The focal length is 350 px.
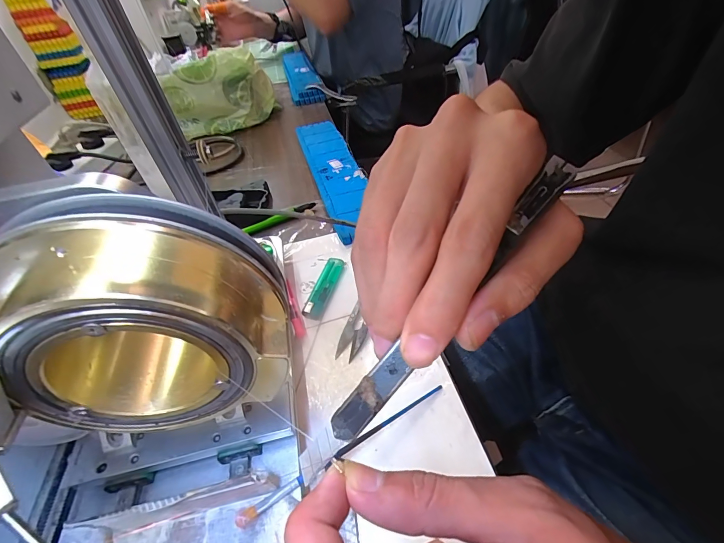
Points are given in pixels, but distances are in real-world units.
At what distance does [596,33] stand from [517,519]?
0.31 m

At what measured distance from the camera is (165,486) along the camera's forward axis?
0.23m

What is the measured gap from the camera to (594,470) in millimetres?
323

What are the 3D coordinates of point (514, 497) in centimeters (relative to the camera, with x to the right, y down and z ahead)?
(4.7, 7.0, 10.7)

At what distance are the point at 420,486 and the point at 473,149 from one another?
0.381ft

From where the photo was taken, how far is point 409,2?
1.13 m

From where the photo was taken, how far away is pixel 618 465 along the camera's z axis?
0.31 metres

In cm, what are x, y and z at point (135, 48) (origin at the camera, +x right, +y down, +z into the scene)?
(-16.1, -15.9, 24.6)

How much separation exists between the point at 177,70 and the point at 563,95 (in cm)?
63.3

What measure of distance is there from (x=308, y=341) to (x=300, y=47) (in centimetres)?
109.2

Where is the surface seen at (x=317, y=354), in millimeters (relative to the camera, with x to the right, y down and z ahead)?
(-40, 75, 312)

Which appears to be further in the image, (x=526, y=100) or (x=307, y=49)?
(x=307, y=49)

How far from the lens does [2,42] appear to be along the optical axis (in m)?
0.23

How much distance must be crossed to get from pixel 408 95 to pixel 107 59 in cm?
91.4

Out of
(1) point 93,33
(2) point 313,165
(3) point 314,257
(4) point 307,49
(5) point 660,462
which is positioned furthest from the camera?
(4) point 307,49

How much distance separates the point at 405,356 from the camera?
11.9cm

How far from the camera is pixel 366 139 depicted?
1.07 metres

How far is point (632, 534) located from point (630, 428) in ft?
0.28

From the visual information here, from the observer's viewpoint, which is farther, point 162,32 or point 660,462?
point 162,32

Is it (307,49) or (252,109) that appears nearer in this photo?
(252,109)

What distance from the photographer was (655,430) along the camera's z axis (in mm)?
280

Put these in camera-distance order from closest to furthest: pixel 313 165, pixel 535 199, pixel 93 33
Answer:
1. pixel 535 199
2. pixel 93 33
3. pixel 313 165

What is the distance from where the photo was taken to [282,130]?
692mm
